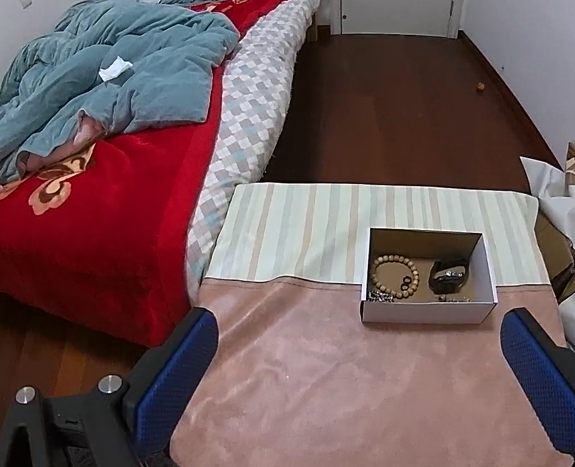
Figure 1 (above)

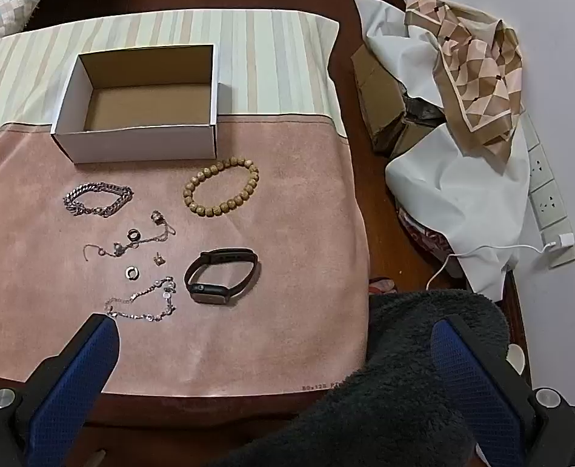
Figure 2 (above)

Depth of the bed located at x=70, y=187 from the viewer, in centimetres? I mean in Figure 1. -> 67.6
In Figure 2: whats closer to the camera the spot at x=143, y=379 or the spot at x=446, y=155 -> spot at x=143, y=379
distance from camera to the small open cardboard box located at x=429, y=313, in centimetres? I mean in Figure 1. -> 43.1
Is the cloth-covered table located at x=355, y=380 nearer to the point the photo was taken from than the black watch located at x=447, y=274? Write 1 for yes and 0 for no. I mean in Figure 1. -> 1
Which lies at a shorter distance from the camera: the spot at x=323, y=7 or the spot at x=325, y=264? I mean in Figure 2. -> spot at x=325, y=264
